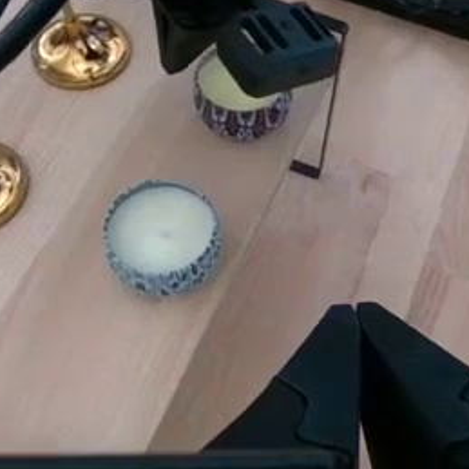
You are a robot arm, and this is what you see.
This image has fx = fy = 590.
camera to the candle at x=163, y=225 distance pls Roughly 31.3 centimeters
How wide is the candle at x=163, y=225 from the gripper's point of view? Roughly 6.0 centimeters
